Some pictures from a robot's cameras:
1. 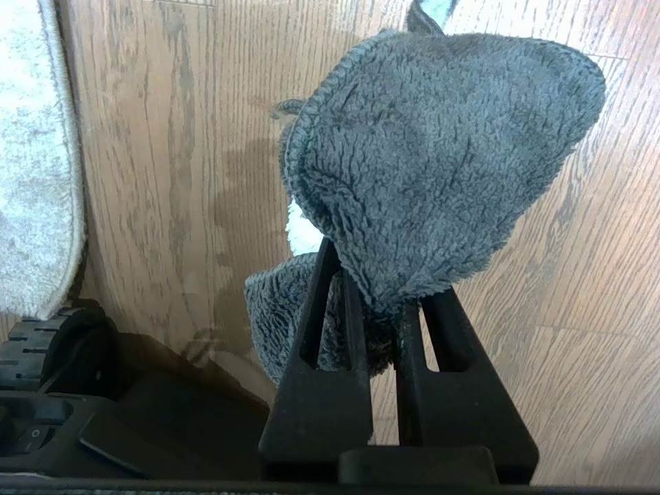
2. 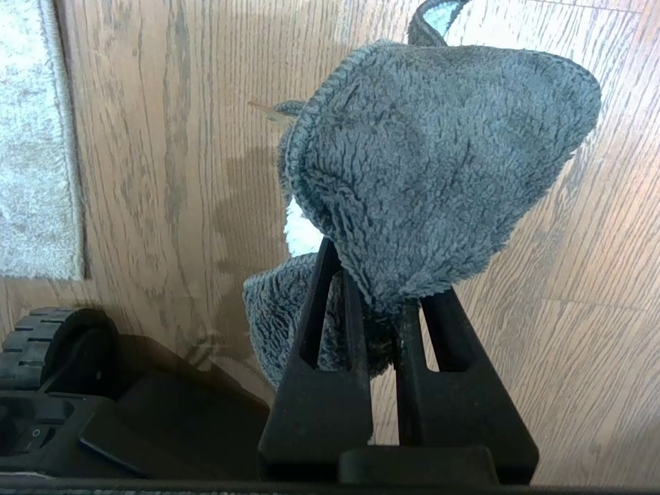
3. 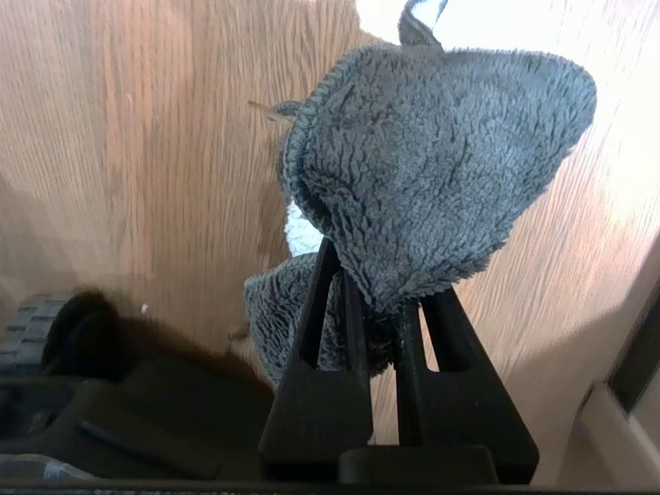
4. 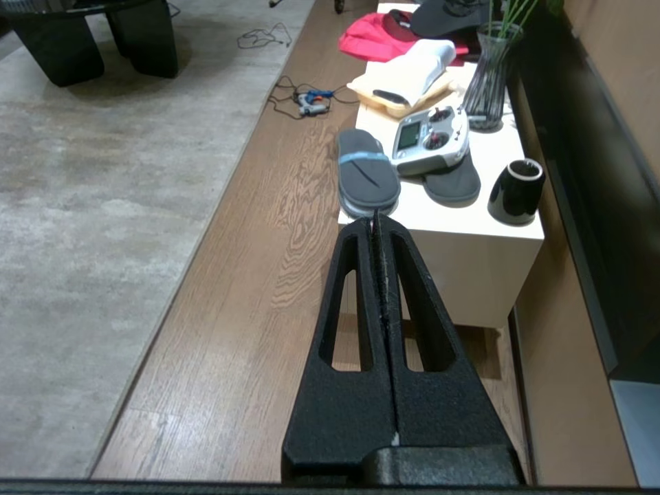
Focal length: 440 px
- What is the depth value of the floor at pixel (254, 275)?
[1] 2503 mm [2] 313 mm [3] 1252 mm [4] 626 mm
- 3
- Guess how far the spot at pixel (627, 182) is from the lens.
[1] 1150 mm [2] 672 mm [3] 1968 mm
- 2
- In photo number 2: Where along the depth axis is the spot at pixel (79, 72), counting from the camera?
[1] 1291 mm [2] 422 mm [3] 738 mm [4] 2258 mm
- 2
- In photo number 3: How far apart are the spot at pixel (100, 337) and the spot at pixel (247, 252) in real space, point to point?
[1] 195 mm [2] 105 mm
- 1
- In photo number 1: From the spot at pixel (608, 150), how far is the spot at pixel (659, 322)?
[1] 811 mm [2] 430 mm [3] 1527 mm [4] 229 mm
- 4
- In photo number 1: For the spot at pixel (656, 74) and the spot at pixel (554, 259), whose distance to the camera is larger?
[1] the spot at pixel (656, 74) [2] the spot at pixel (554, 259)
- 2
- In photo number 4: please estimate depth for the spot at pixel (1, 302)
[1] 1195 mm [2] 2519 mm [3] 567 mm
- 1
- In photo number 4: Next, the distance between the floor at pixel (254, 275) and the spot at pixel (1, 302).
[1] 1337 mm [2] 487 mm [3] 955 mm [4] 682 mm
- 4
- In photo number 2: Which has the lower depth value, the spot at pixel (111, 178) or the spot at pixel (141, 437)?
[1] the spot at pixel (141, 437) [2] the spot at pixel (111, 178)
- 1
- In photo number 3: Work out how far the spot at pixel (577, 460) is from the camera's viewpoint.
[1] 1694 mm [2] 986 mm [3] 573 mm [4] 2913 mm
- 3
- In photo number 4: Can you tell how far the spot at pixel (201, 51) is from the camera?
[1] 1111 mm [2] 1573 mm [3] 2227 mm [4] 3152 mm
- 3
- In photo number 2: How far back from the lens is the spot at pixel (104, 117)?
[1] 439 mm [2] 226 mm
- 1
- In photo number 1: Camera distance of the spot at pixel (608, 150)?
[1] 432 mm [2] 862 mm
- 1
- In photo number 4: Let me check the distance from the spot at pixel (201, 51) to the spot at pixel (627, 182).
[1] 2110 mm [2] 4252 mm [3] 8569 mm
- 1
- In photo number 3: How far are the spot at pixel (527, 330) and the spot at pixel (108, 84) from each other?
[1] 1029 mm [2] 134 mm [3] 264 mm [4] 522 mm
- 4
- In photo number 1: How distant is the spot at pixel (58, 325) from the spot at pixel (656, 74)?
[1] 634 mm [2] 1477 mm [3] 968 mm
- 1
